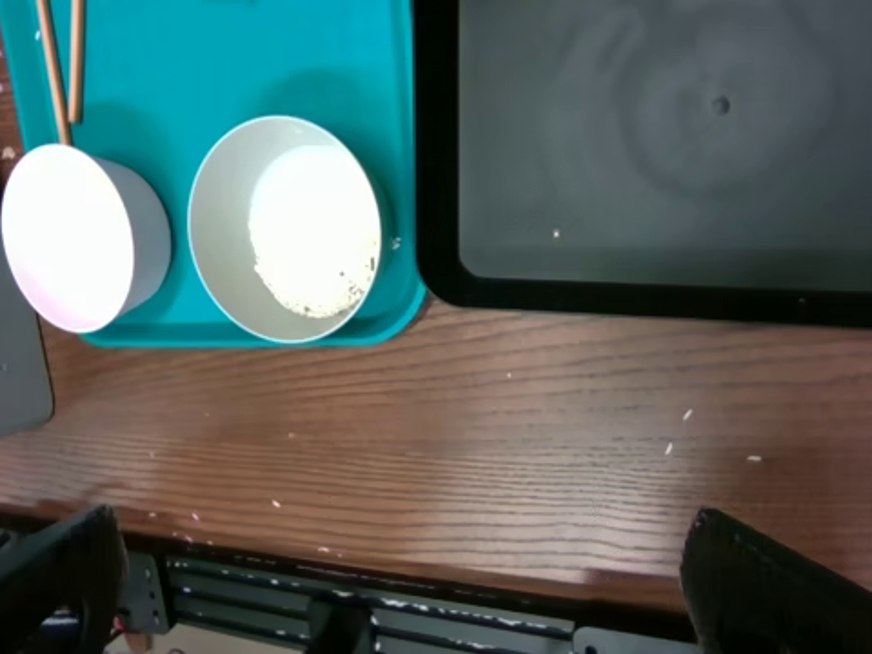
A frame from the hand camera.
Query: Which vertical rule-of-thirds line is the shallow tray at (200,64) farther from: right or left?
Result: right
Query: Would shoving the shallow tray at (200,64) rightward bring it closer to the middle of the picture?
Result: yes
